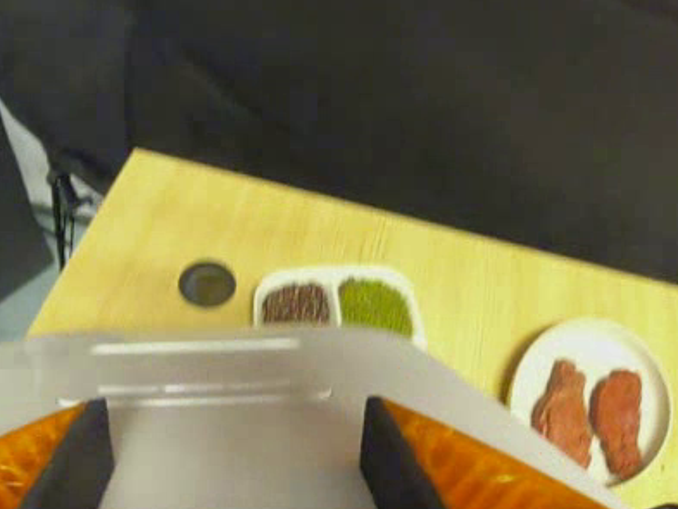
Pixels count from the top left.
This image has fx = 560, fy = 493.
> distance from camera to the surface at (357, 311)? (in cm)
53.8 centimeters.
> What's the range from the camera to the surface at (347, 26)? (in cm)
49.1 centimeters.
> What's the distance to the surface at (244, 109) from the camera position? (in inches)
25.3 inches.
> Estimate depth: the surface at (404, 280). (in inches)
22.3 inches.
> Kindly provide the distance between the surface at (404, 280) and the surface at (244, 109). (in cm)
30.3 centimeters.
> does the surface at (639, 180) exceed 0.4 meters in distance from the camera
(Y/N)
Y.
